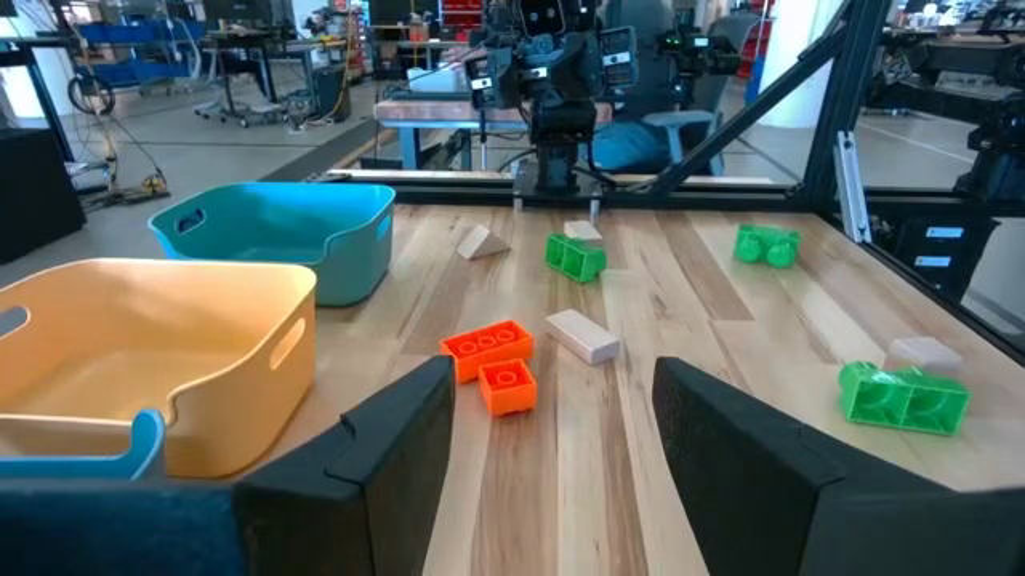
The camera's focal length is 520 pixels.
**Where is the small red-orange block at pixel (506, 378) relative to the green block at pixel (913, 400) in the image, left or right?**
left

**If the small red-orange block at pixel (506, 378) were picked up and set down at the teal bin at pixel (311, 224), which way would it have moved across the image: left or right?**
left

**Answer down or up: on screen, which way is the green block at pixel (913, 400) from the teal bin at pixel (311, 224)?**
down

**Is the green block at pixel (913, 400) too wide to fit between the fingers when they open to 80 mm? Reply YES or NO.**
NO

